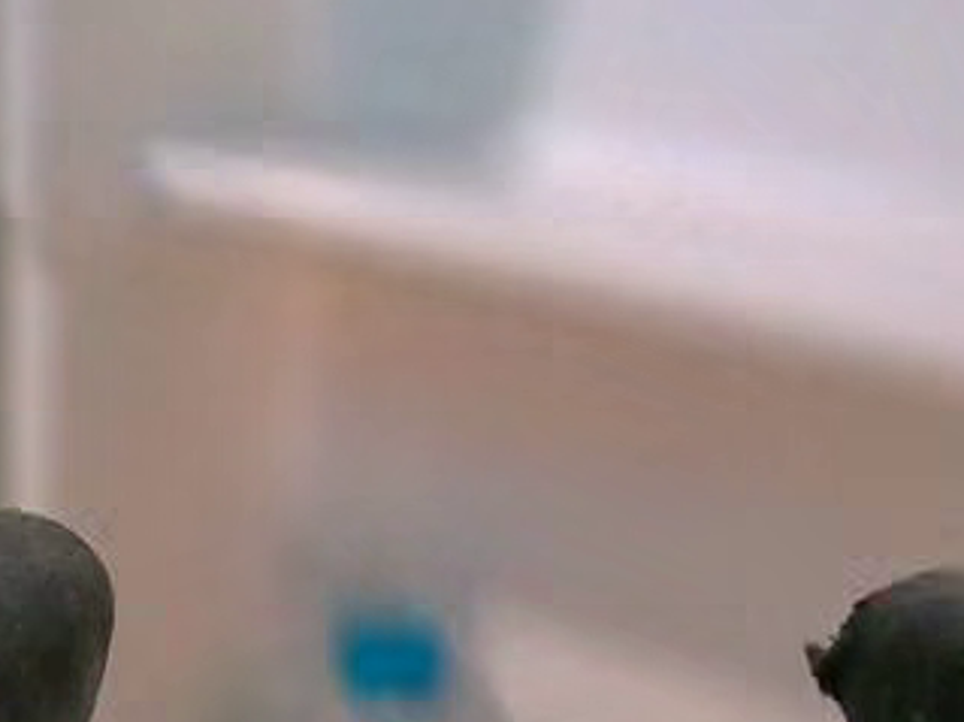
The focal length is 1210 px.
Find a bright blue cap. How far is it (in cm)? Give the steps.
Position in the image: (391, 647)
Edges: (333, 654), (448, 654)
Apparent size = 448 - 333 = 115 px
Actual size: about 2.7 cm
Depth = focal length * actual size / apparent size = 1210 * 2.7 / 115 = 28.4 cm
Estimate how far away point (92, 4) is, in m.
0.202
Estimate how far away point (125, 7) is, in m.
0.205
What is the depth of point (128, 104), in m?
0.212
